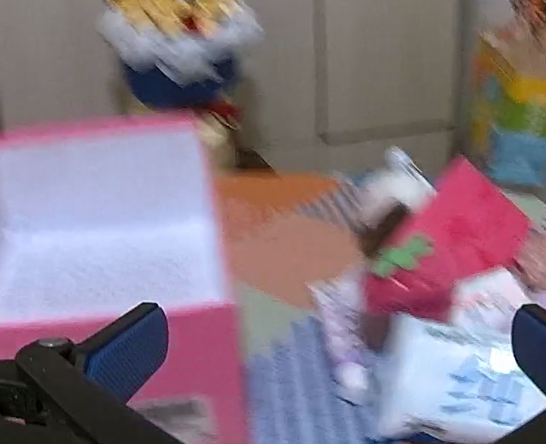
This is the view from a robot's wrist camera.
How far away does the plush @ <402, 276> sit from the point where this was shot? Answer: 320 millimetres.
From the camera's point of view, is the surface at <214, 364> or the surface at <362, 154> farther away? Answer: The surface at <362, 154>.
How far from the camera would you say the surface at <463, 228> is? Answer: 407 millimetres.
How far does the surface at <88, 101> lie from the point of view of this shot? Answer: 1047 millimetres.
